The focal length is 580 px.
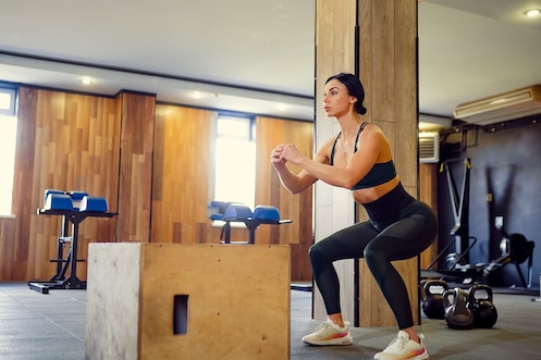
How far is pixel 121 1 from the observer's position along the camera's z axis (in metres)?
6.04

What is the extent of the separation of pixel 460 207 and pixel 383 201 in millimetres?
8148

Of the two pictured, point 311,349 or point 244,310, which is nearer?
point 244,310

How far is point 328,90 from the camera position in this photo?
2.78m

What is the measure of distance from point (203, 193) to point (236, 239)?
1.00 metres

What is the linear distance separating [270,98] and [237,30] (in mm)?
2575

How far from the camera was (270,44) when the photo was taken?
7.24 m

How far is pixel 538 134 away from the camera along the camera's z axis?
378 inches

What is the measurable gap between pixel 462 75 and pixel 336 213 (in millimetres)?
5326

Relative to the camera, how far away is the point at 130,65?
8175 millimetres

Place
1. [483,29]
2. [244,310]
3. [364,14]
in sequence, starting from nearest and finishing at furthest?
[244,310], [364,14], [483,29]

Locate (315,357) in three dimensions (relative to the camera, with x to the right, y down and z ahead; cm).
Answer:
(20, 78, 254)

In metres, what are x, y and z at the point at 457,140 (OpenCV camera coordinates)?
(3.60, -0.76, 11.16)

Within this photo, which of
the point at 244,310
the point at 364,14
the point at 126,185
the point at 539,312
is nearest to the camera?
the point at 244,310

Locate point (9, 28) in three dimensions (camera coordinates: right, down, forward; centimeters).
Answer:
(-311, -180, 679)

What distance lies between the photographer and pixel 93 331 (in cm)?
232

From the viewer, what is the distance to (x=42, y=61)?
25.7 feet

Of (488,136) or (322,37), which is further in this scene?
(488,136)

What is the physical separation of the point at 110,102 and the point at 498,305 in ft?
20.8

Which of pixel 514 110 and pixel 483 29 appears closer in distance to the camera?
pixel 483 29

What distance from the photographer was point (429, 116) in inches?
425

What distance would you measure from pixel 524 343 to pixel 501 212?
24.4 feet

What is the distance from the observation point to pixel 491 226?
405 inches
